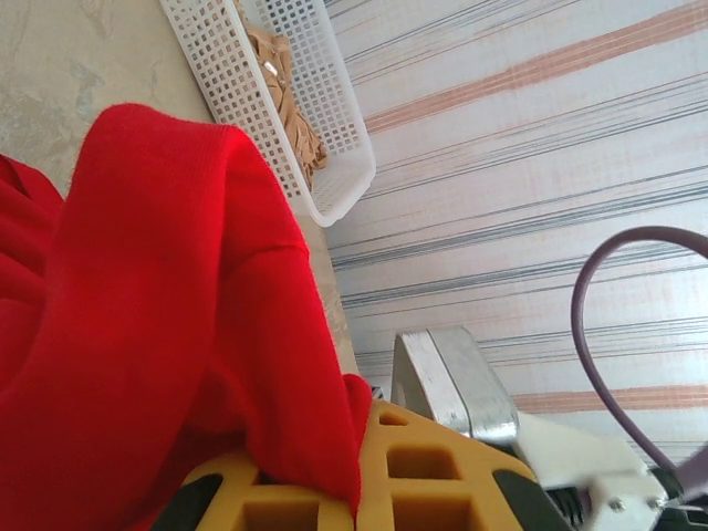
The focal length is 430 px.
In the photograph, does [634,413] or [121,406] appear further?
[634,413]

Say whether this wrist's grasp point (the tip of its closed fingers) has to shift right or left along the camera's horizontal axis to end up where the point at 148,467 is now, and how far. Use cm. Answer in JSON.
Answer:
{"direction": "left", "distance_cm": 3.6}

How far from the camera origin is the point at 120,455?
0.07 metres

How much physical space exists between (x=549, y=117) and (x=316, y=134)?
0.36 metres

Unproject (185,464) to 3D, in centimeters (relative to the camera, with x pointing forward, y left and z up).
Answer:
(7.8, 3.0, -3.7)

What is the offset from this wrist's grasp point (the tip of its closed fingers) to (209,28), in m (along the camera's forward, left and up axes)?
(0.358, 0.149, 0.282)

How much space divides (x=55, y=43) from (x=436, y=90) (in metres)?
0.52

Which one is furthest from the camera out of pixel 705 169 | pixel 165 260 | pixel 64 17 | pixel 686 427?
pixel 686 427

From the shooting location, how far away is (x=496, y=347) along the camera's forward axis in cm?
73.5

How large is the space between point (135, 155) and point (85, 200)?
11 millimetres

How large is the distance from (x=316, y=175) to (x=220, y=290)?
635 millimetres

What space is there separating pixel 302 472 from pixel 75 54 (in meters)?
0.45

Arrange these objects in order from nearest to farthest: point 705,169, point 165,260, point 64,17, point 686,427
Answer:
point 165,260
point 64,17
point 705,169
point 686,427

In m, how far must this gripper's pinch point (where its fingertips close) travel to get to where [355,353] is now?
0.76

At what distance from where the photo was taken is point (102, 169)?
2.64 inches

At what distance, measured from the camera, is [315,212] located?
0.50m

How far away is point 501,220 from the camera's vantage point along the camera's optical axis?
69.5 centimetres

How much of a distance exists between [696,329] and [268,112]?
66.5cm

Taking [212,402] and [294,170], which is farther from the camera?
[294,170]

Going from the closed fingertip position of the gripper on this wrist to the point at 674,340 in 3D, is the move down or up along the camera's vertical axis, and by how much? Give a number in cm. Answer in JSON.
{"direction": "down", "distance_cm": 8.1}

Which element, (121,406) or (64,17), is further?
(64,17)

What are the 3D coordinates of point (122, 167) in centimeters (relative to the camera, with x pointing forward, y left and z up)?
(6.7, 3.6, 1.5)

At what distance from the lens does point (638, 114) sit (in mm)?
598

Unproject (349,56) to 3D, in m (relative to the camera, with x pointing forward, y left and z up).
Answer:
(0.737, 0.001, 0.353)

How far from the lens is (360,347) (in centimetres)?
83.3

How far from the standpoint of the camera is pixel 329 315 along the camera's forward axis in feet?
2.31

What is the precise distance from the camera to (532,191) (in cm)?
66.9
